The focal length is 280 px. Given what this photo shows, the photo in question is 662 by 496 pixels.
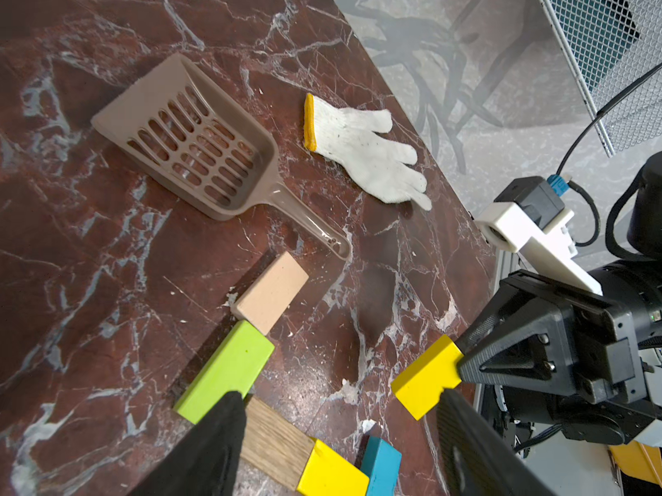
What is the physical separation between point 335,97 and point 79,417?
36.1 cm

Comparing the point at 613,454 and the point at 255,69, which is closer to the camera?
the point at 255,69

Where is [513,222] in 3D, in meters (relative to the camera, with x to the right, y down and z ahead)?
(0.129, -0.017, 0.191)

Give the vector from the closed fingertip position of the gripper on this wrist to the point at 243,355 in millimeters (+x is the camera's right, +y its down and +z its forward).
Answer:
(-62, 17, 93)

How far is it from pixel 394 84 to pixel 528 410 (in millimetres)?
536

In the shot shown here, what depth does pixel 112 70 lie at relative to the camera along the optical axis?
20.3 centimetres

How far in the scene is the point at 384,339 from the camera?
0.290 metres

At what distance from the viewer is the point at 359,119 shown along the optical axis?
13.91 inches

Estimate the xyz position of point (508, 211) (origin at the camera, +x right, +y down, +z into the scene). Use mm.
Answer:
(125, -24, 190)

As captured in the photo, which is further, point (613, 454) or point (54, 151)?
point (613, 454)

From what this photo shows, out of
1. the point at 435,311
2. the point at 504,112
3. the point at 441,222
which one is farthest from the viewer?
the point at 504,112

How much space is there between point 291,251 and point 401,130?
0.297 m

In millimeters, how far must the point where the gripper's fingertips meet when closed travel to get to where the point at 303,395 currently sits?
141

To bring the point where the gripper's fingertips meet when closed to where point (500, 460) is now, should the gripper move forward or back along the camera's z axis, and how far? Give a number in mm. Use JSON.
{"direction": "back", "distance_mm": 32}

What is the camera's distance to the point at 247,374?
0.186m

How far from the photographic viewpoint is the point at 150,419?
0.534ft

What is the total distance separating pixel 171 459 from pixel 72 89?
0.225 metres

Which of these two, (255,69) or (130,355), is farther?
(255,69)

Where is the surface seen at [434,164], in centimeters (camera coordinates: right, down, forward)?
(18.0, -13.6, 47.7)

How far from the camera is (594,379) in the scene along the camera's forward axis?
18.2 centimetres

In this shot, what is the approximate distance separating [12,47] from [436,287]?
0.425m

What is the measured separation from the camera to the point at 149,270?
183mm

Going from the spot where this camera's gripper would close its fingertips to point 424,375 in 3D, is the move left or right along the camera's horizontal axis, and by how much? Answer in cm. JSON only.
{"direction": "right", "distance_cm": 6.9}

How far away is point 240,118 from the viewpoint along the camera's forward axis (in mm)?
236

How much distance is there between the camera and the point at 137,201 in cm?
18.9

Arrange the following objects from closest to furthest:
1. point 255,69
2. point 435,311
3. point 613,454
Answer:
point 255,69 → point 435,311 → point 613,454

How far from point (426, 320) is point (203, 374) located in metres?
0.261
